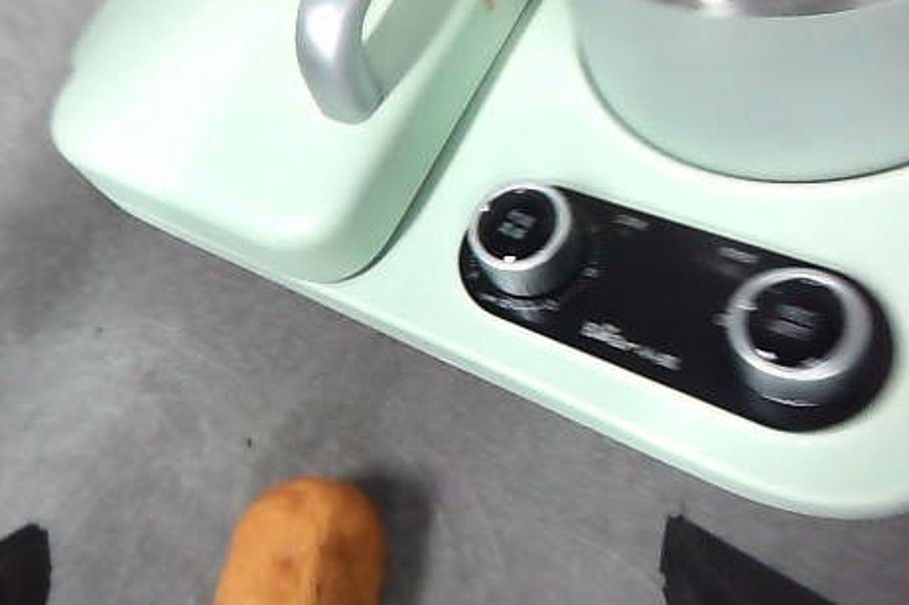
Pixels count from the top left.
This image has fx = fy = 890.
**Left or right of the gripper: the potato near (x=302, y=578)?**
Left

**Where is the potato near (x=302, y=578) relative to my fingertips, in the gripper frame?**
Left: 0.7 inches, down: 4.3 inches and forward: 5.7 inches

